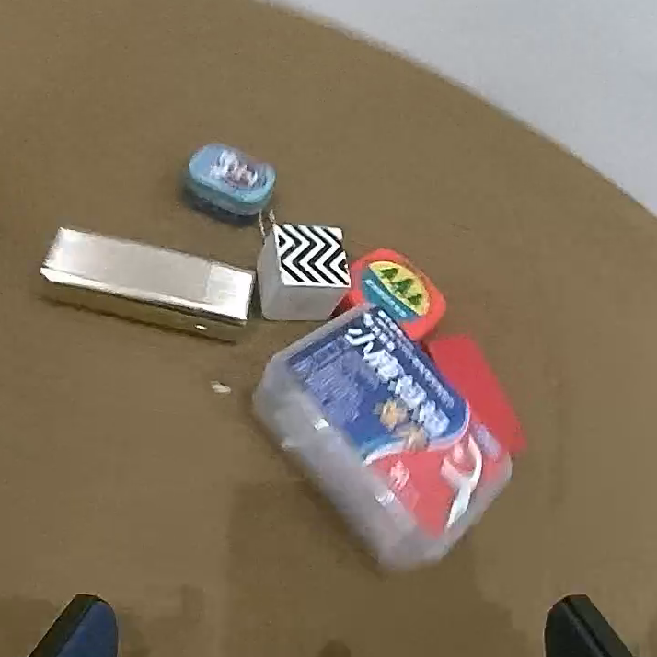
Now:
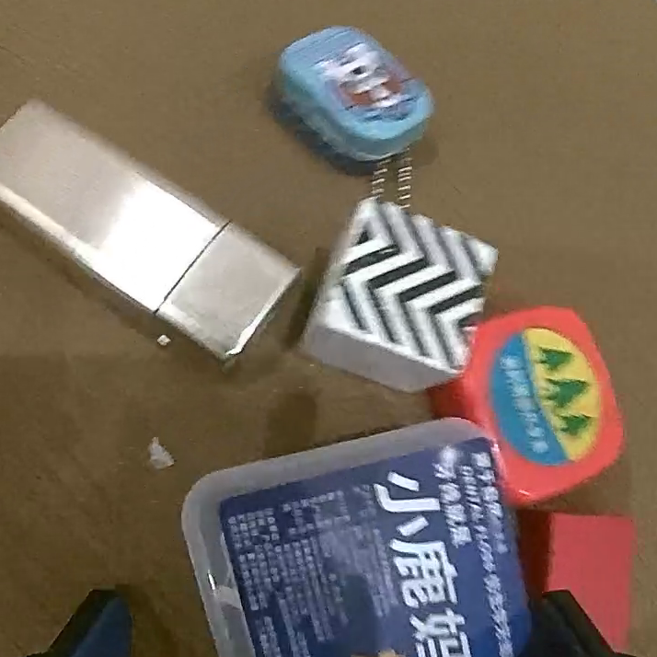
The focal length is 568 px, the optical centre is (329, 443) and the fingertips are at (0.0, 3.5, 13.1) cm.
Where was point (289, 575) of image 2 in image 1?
[330, 380]
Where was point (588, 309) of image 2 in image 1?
[394, 244]
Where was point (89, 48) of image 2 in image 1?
[59, 196]
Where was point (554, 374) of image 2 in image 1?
[393, 280]
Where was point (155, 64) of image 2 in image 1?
[109, 196]
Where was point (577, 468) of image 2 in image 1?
[427, 318]
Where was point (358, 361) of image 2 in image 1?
[298, 305]
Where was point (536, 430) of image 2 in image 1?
[397, 307]
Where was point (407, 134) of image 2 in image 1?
[268, 194]
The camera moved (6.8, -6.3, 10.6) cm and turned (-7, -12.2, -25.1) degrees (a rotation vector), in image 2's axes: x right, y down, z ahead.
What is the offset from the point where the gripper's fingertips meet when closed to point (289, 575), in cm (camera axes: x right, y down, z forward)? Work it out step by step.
Same point in image 1: (330, 380)
Lens distortion: small
With the camera's turn undone = (330, 380) rotated by (7, 12.2, 25.1) degrees = (494, 341)
Disparity in y = 341 - 575 = -234 px
Pixels from centre = 341 - 443 = -102 px
Depth = (focal length * move down - pixels from centre * move ahead) / disparity = (568 * (-6.3) - (-102) * 10.6) / (-234) = (-3578.4 - (-1081.2)) / (-234) = -2497.2 / (-234) = 10.7 cm
Right of the camera = (x - centre x) * depth / focal length = (289 - 329) * 10.7 / 568 = -0.8 cm
Down from the camera = (y - centre y) * depth / focal length = (575 - 443) * 10.7 / 568 = 2.5 cm
From the fingertips = (right, down, depth) - fingertips = (-0.8, 2.5, 10.7) - (0.0, 3.5, 13.1) = (-0.8, -1.0, -2.4) cm
Would closing now pinch that exact spot? maybe
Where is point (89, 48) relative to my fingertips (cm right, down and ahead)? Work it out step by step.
Same point in image 1: (59, 196)
Lens distortion: too large to triangulate
Estimated depth: about 14.5 cm
Right of the camera: about -8.2 cm
Down from the camera: about -13.4 cm
From the fingertips = (right, down, depth) - fingertips = (-8.2, -13.4, 14.5) - (0.0, 3.5, 13.1) = (-8.2, -16.9, 1.4) cm
Would closing now pinch that exact spot? no
